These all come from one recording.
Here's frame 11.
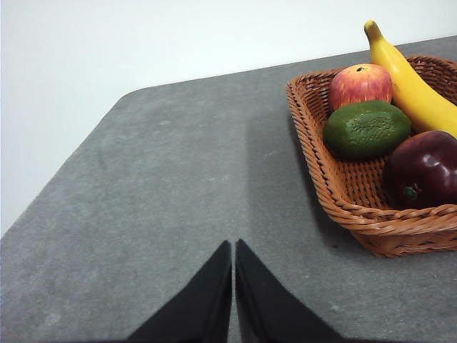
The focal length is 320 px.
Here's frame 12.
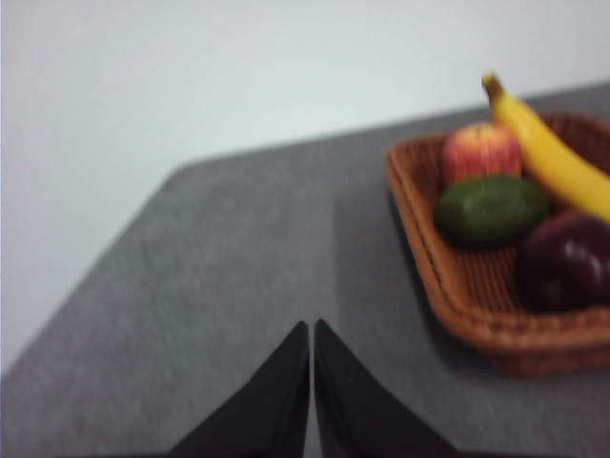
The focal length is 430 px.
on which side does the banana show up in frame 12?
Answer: right
